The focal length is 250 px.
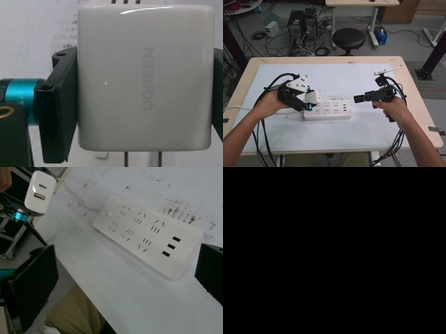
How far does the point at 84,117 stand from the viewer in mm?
95

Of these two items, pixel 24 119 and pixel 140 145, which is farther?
pixel 140 145

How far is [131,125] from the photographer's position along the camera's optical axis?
0.307 feet

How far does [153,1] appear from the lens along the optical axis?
0.910 ft

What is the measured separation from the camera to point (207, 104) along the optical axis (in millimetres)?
93

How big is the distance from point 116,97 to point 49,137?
0.087ft

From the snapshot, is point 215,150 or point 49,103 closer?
point 49,103

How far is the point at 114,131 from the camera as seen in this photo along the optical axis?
0.094 metres

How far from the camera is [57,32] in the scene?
1.064 ft

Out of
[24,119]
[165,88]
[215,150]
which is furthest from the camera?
[215,150]

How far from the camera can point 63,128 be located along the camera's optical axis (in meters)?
0.082

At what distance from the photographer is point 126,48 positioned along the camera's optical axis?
90 mm

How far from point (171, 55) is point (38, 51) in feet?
0.848

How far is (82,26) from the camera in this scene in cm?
9.2

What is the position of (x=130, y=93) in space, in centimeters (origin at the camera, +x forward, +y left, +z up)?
(9.2, -0.7, -0.4)

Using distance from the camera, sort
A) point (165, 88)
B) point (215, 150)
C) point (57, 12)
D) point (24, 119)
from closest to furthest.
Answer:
point (24, 119) → point (165, 88) → point (215, 150) → point (57, 12)

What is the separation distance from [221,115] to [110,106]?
0.040m

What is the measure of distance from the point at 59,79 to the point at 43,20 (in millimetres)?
278

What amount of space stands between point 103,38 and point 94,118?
0.030m

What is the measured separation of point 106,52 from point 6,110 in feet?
0.124

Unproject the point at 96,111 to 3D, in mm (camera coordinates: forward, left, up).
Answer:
(94, 5, -10)

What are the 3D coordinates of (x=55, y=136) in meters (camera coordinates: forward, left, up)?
(0.081, 0.017, -0.016)
